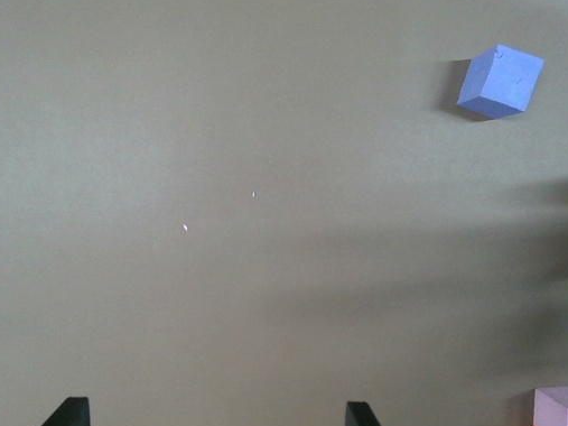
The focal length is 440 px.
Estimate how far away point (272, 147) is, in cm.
57.1
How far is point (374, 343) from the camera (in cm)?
61.3
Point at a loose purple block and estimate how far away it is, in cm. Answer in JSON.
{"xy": [499, 81], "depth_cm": 51.0}
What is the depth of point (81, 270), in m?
0.586
